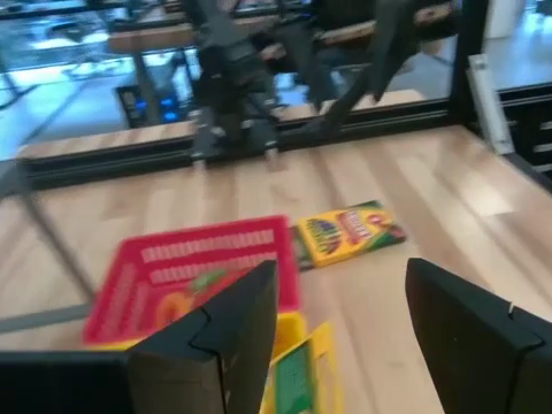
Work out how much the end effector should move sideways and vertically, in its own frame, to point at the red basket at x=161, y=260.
15.3 cm to the left, 10.8 cm down
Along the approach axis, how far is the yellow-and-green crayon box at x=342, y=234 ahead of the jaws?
About 26.3 cm
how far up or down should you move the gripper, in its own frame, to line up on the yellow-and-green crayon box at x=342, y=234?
10.1 cm down
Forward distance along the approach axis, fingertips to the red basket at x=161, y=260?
About 21.5 cm
